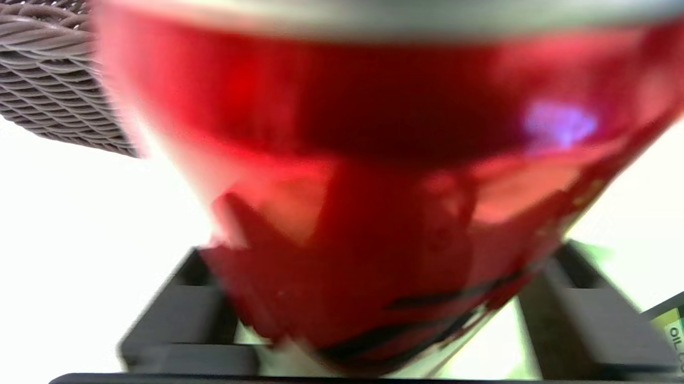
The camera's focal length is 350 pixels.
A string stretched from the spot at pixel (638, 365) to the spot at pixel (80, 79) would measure 0.199 m.
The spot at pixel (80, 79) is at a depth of 0.144 m.
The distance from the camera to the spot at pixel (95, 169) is 0.217 m.
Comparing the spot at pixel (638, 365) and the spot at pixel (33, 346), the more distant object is the spot at pixel (33, 346).
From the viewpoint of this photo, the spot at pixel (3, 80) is 0.158 m away.
